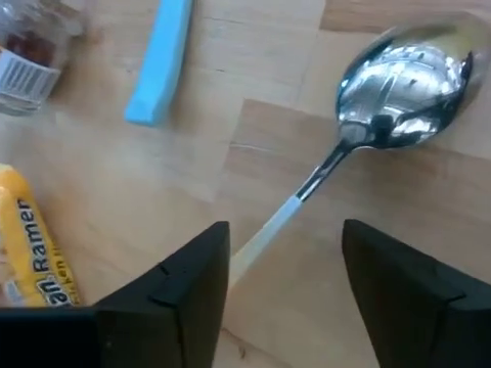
Operator: If the image were flipped only top to bottom, which side of the handle at 278,221 would the spoon at 401,83 be on, right or left?
Robot: right
Operator: If you sort the spoon at 401,83 and the handle at 278,221 by negative x ascending, which is at index 0, the spoon at 401,83 or the handle at 278,221?
Robot: the spoon
